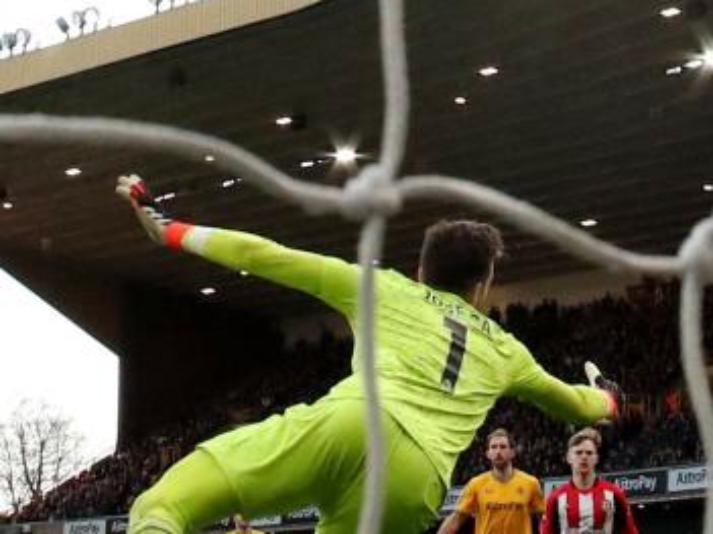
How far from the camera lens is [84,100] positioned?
26220mm

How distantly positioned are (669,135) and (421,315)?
928 inches

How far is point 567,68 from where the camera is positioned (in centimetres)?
2520

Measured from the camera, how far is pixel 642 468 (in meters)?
31.9

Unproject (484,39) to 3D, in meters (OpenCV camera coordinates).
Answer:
(1.64, -2.96, 23.88)

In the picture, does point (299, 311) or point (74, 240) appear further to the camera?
point (299, 311)

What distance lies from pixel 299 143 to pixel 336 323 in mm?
12983

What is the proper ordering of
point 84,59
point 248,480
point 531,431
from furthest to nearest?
point 531,431, point 84,59, point 248,480

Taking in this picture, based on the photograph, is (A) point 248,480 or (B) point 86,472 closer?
(A) point 248,480

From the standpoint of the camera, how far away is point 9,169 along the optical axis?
2737 centimetres

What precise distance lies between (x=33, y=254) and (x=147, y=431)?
6706mm

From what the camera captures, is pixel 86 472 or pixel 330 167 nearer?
pixel 330 167

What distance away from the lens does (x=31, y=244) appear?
112 ft

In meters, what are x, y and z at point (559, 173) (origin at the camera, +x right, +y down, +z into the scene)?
(3.27, -1.51, 29.89)

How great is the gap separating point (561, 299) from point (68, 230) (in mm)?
10489

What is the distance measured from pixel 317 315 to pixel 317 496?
36025 mm

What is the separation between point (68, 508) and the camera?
39.2m

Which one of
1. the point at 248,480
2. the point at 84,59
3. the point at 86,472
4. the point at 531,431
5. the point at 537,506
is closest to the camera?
the point at 248,480

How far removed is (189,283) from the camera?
38.3m

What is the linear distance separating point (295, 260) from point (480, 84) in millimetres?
21548

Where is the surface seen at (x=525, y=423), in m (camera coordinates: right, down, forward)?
(3.09, 2.90, 33.52)

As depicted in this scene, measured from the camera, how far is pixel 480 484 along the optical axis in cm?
1250

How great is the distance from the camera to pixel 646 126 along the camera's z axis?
27604 millimetres
